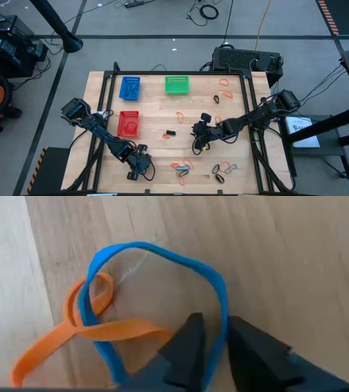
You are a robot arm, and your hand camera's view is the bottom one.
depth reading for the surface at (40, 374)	9.8 centimetres
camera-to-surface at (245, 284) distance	10.6 centimetres
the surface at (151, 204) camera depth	9.9 centimetres
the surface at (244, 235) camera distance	10.4 centimetres
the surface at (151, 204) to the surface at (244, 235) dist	3.6 centimetres
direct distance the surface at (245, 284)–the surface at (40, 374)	8.0 centimetres
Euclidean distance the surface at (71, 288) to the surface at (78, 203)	2.9 centimetres
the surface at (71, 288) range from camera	9.6 centimetres
